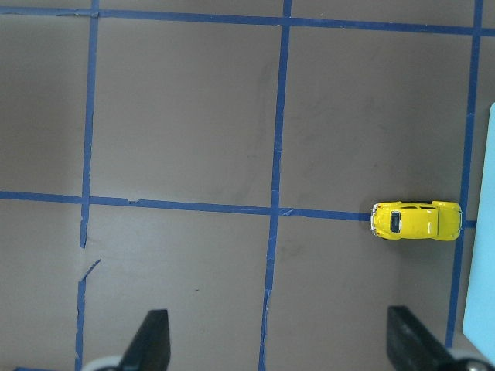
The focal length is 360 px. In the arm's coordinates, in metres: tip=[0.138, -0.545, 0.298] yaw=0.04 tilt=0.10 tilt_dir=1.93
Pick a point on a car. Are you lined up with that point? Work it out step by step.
Car: pixel (435, 219)
Spot straight below the gripper: (267, 231)
Error right in the image ≈ 0.197 m
Error up in the image ≈ 0.015 m
Image right, in the arm's axes = (cos(yaw), sin(yaw)) = (cos(0.04), sin(0.04)) = (0.999, 0.040)
Image up, in the arm's axes = (-sin(yaw), cos(yaw)) = (-0.040, 0.999)
Move = error right × image right + error up × image up = 0.197 × (0.999, 0.040) + 0.015 × (-0.040, 0.999) = (0.196, 0.023) m
Goal = tip + move = (0.138, -0.545) + (0.196, 0.023) = (0.334, -0.522) m
Length of the move = √(0.196² + 0.023²) = 0.197 m
Lined up (within 0.02 m)? 0.197 ≥ 0.02, so no
